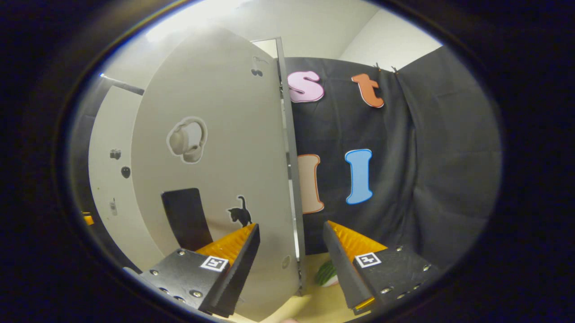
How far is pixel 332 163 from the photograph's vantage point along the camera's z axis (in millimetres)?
641

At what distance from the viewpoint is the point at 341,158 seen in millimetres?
640

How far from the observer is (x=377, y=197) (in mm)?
644

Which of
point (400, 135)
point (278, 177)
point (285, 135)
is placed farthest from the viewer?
point (400, 135)

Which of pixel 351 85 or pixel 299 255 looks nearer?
pixel 299 255

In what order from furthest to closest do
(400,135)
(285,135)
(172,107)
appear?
(400,135)
(285,135)
(172,107)

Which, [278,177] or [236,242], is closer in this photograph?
[236,242]

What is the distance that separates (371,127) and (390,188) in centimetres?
39.1

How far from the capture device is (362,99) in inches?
24.75

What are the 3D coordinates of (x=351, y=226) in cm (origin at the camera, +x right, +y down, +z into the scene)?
(34.3, 37.6, 65.7)

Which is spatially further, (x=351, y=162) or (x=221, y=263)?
(x=351, y=162)

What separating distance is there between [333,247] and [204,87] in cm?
22.4

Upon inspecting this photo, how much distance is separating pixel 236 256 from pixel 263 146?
177 millimetres

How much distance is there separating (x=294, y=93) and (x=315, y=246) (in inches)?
35.99

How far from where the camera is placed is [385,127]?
631 millimetres

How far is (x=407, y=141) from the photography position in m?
0.618

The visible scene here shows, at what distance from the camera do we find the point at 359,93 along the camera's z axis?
2.062 ft

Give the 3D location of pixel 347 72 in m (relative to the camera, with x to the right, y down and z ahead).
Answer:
(0.355, -0.631, 0.632)

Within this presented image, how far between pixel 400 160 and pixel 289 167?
2.340ft

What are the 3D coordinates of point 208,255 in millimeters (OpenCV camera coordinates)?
(-58, 75, 73)

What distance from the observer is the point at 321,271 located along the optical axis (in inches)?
18.41

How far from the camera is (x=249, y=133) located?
192 mm

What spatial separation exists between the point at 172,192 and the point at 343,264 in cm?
14.3
